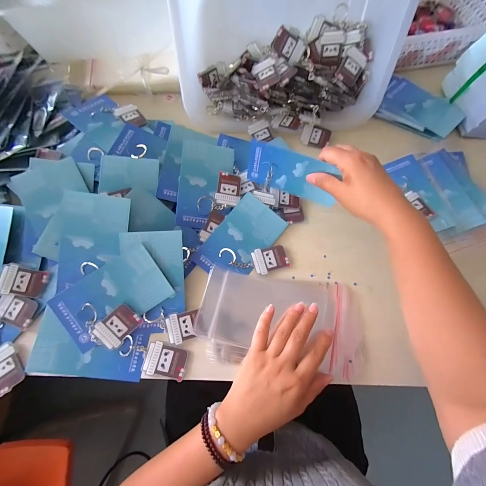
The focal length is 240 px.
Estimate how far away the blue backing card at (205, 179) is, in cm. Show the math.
Edge pixels: (207, 143), (198, 230)
Physical size ~ 13.2 cm
Apparent size = sqrt((207 - 198)**2 + (230 - 143)**2) = 87 px
Distance from the camera = focal length * physical size / apparent size = 240 * 13.2 / 87 = 36.4 cm
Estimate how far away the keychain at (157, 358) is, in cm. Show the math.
Edge pixels: (136, 355), (188, 355)
Physical size ~ 6.5 cm
Apparent size = 188 - 136 = 52 px
Distance from the camera = focal length * physical size / apparent size = 240 * 6.5 / 52 = 30.0 cm
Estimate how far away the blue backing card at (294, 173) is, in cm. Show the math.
Edge pixels: (249, 148), (340, 177)
Physical size ~ 13.3 cm
Apparent size = sqrt((340 - 249)**2 + (177 - 148)**2) = 96 px
Distance from the camera = focal length * physical size / apparent size = 240 * 13.3 / 96 = 33.2 cm
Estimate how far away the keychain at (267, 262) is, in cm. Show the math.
Edge pixels: (252, 265), (286, 253)
Physical size ~ 5.1 cm
Apparent size = sqrt((286 - 252)**2 + (265 - 253)**2) = 36 px
Distance from the camera = focal length * physical size / apparent size = 240 * 5.1 / 36 = 34.0 cm
